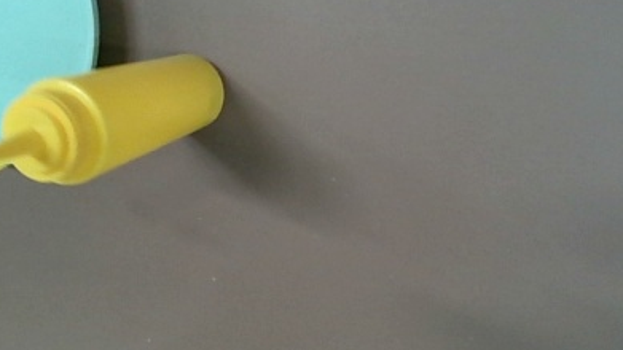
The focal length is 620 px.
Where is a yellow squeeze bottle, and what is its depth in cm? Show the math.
Pixel: (75, 126)
Edge pixels: (65, 77), (90, 178)
Size in the image = √((90 − 65)² + (178 − 77)²) = 104 px
Physical size ≈ 4.4 cm
Distance = focal length × physical size ÷ size in the image = 620 × 4.4 ÷ 104 = 26.2 cm
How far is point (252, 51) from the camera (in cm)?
37.2
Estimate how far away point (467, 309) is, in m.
0.363
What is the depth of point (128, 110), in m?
0.281
